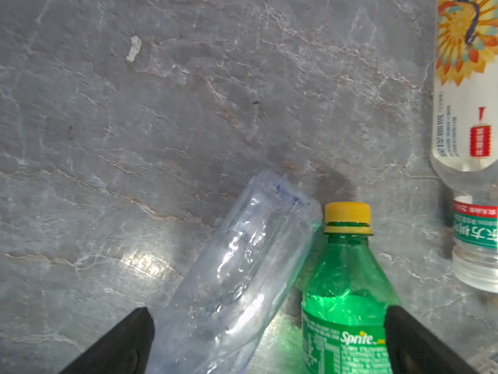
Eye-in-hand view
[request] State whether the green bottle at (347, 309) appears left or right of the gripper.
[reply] right
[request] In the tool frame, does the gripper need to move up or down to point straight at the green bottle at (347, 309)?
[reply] down
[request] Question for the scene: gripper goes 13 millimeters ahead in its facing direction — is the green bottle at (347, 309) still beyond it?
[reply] yes
